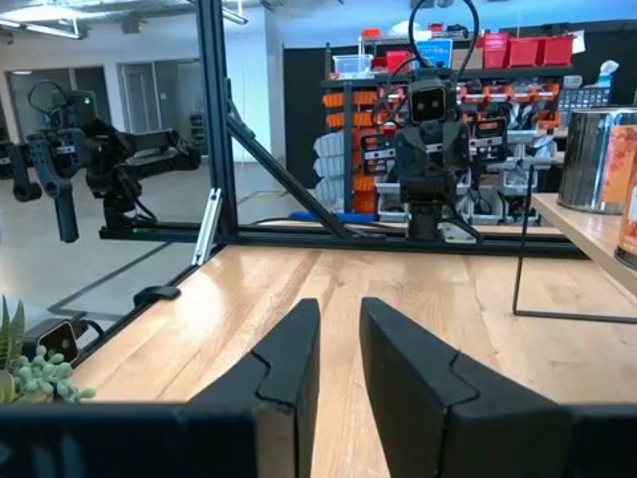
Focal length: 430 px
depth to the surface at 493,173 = 89.9 inches
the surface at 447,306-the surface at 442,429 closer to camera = The surface at 442,429
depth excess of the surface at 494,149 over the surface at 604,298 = 65.6 inches
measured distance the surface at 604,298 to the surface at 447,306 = 8.0 inches
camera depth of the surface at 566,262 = 27.1 inches
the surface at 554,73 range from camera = 82.5 inches
